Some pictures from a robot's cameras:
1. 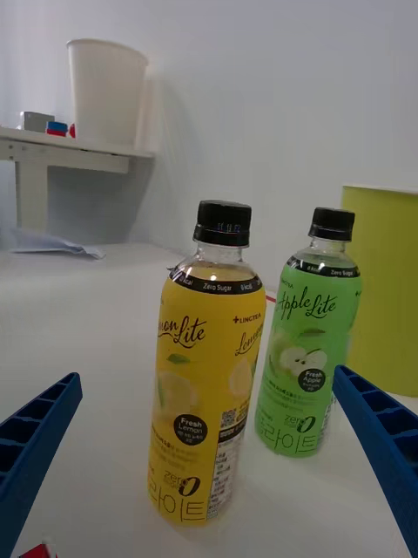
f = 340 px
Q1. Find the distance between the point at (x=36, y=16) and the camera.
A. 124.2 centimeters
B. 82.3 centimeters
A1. A. 124.2 centimeters

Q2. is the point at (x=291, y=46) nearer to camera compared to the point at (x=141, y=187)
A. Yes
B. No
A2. A. Yes

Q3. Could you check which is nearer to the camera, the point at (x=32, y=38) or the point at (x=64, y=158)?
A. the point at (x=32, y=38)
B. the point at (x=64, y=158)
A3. B. the point at (x=64, y=158)

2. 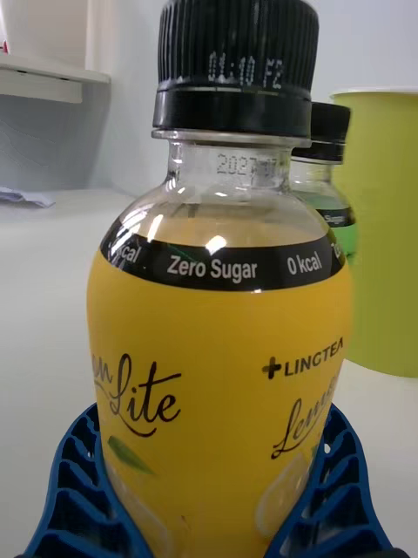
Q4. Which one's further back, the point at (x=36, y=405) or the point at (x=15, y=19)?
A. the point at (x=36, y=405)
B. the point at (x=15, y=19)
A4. B. the point at (x=15, y=19)

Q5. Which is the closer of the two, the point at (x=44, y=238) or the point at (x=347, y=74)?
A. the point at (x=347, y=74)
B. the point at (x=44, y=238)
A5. A. the point at (x=347, y=74)

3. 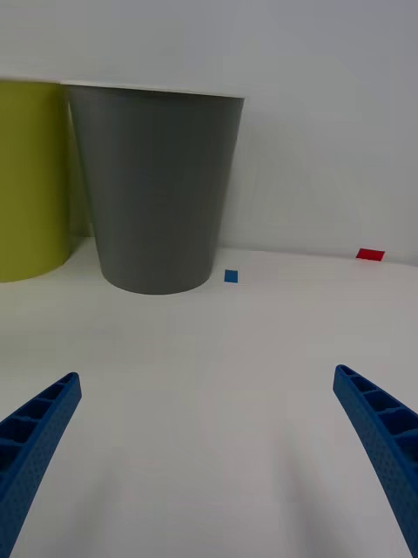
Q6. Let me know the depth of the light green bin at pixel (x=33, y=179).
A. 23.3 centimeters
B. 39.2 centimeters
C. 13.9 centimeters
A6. B. 39.2 centimeters

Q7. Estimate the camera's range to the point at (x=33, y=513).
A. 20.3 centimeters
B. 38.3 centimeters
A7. A. 20.3 centimeters

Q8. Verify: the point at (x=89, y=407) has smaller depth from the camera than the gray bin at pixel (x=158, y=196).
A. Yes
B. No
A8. A. Yes

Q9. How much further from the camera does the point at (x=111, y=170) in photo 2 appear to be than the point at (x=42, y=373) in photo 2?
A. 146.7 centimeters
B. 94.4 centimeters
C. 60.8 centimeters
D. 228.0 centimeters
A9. C. 60.8 centimeters

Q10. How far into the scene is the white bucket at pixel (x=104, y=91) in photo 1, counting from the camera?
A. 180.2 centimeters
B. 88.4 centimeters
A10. B. 88.4 centimeters

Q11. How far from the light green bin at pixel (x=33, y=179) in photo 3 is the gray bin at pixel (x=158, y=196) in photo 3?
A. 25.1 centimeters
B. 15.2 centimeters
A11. B. 15.2 centimeters

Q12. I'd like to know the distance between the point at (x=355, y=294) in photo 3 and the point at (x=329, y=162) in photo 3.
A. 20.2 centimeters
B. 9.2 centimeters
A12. A. 20.2 centimeters

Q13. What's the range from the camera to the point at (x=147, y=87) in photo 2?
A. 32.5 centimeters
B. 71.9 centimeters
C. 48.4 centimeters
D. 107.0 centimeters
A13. B. 71.9 centimeters

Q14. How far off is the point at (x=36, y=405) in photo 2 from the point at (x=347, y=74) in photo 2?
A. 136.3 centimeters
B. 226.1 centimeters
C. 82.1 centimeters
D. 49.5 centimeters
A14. D. 49.5 centimeters

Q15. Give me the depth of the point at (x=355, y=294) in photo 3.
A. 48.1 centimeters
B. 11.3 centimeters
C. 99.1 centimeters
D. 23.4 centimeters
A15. A. 48.1 centimeters

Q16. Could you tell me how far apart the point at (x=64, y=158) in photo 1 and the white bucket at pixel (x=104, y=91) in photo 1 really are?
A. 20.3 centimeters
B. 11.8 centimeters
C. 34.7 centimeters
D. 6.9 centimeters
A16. A. 20.3 centimeters

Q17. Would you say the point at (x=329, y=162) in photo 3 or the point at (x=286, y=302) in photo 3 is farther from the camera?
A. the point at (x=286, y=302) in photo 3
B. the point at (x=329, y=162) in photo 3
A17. B. the point at (x=329, y=162) in photo 3

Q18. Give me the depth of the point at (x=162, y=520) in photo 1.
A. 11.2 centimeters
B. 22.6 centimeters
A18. B. 22.6 centimeters

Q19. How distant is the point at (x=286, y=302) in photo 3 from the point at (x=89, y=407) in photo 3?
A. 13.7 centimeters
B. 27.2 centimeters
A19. B. 27.2 centimeters

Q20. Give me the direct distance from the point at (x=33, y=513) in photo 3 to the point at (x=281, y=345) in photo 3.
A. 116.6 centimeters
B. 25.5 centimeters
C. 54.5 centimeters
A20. B. 25.5 centimeters

